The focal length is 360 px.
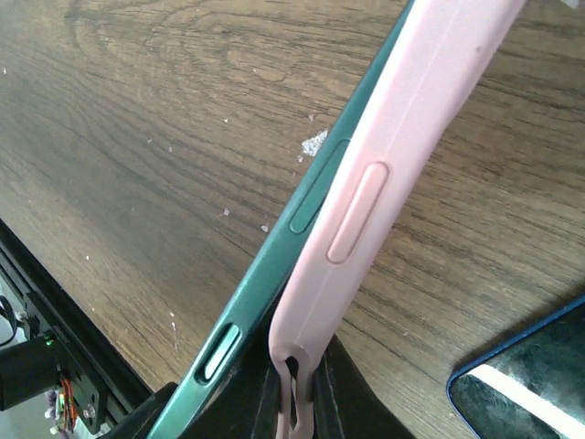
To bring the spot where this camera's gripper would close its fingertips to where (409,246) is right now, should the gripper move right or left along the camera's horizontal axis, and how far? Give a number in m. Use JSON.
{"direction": "right", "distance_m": 0.053}

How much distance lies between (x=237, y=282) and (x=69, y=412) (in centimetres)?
34.0

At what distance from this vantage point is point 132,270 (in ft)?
1.019

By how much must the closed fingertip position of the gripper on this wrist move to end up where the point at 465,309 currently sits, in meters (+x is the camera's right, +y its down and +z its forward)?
(0.074, 0.004, 0.057)

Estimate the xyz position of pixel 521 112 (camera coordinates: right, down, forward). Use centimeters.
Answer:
(8.6, -4.0, 13.1)

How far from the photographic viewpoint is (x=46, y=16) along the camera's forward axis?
13.43 inches

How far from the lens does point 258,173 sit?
211mm

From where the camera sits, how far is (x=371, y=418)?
0.173 ft

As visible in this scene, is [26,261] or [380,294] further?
[26,261]

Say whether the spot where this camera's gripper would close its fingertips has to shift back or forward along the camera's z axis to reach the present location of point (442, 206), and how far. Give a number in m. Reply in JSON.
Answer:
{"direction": "forward", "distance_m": 0.057}

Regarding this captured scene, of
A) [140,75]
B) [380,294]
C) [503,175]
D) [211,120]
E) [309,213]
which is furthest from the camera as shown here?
[140,75]

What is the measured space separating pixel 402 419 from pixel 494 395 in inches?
2.02

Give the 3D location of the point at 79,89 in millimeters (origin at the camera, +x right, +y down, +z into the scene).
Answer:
(-192, -119, 322)

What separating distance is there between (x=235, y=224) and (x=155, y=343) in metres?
0.151

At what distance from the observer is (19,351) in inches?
15.16

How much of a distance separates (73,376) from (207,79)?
0.366 m

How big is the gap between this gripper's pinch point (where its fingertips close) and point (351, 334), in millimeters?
101

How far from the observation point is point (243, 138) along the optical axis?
0.214m

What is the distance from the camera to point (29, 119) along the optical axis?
15.64 inches

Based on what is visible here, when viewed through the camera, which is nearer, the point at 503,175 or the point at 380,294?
the point at 503,175

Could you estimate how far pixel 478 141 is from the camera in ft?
0.462

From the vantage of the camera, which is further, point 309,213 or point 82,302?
point 82,302

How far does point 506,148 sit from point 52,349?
18.65 inches

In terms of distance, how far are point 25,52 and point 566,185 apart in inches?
19.32

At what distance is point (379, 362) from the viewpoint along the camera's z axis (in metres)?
0.180

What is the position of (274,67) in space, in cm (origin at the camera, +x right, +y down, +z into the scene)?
(-0.9, -8.3, 19.4)

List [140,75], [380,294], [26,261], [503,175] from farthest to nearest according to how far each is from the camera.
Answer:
[26,261] > [140,75] > [380,294] > [503,175]
